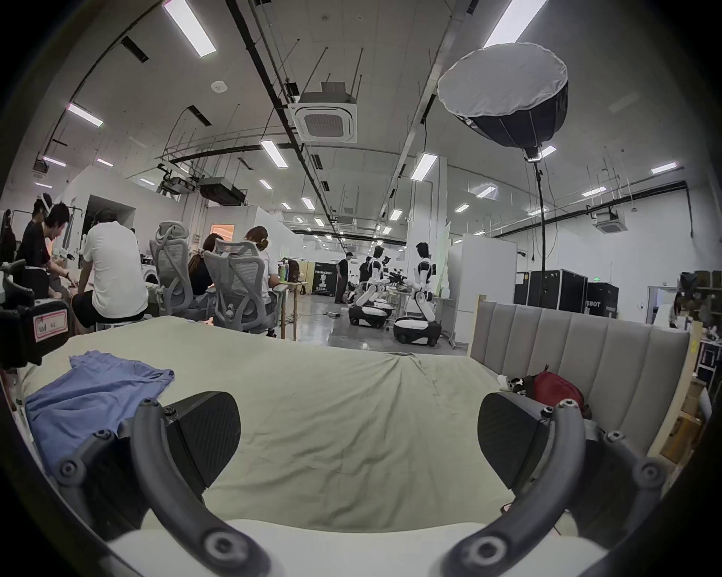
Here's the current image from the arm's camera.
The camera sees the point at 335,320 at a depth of 14.1 feet.
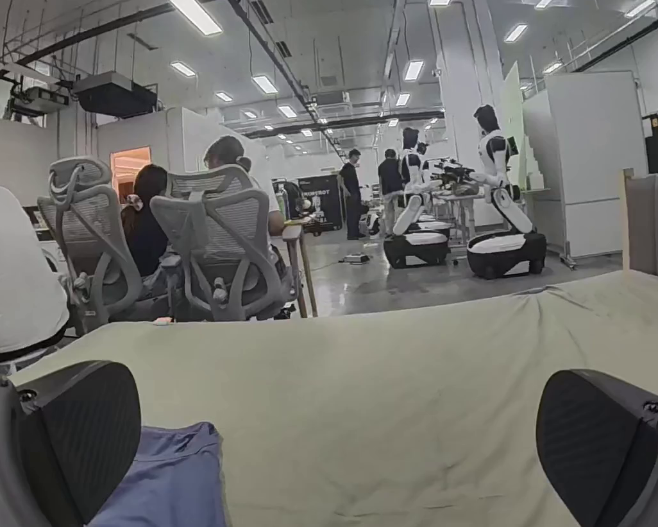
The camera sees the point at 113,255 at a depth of 4.8 feet.
